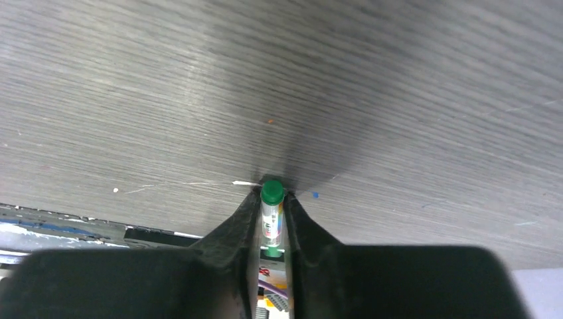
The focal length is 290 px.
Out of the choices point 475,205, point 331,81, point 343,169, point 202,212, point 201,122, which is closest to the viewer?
point 331,81

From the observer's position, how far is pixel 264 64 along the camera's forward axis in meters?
0.068

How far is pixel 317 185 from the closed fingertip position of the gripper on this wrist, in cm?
2.9

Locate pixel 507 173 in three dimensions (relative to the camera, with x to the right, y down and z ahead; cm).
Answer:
(8.4, 0.4, 10.4)

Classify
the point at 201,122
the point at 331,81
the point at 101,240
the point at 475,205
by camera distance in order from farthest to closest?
the point at 101,240
the point at 475,205
the point at 201,122
the point at 331,81

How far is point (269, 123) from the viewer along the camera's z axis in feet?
0.294

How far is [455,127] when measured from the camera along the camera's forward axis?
83 millimetres

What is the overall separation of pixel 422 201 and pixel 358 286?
4.82 inches

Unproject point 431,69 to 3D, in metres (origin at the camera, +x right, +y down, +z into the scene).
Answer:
(0.035, -0.021, 0.064)

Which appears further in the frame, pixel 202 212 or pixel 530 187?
pixel 202 212

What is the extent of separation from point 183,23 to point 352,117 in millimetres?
50

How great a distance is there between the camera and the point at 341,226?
0.629ft

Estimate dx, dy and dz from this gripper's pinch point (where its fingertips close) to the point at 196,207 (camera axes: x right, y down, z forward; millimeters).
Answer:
(-49, 10, 34)

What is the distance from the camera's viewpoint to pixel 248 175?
12.8 centimetres

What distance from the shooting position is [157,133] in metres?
0.102

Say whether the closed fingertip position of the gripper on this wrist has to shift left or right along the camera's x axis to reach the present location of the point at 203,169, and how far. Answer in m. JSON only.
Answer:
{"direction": "left", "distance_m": 0.030}

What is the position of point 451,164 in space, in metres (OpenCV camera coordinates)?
(0.063, 0.000, 0.103)

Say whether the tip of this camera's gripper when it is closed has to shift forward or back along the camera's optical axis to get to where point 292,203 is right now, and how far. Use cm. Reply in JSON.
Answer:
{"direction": "back", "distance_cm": 2.4}

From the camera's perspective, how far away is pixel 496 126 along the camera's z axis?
8.1 cm

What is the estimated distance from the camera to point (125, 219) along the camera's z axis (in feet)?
0.773

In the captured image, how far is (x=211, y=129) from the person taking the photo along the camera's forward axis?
9.6 centimetres

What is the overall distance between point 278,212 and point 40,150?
4.33 inches

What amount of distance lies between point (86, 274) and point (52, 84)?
0.246 feet

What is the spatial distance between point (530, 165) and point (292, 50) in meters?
0.094

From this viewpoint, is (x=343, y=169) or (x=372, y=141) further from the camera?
(x=343, y=169)

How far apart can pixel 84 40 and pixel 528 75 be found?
0.101 meters

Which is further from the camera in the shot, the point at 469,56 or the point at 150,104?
the point at 150,104
